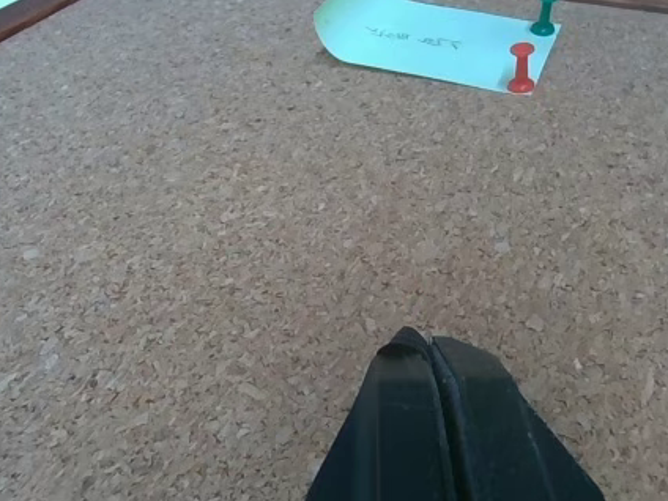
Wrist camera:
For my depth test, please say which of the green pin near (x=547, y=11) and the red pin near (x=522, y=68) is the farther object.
the green pin
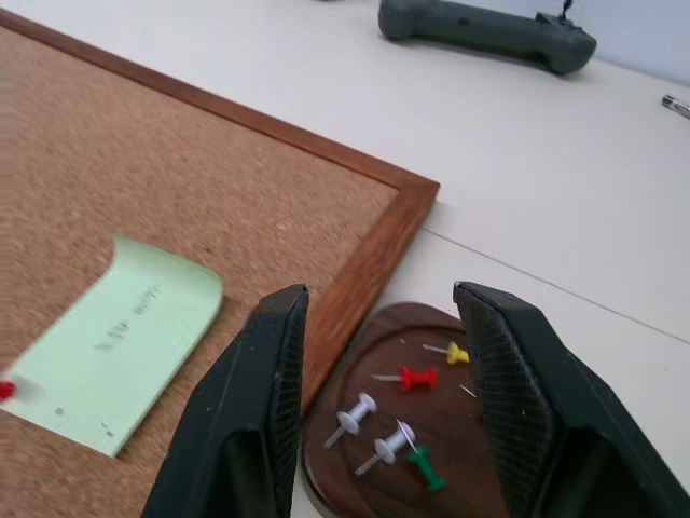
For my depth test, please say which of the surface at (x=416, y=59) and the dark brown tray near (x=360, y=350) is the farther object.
the surface at (x=416, y=59)
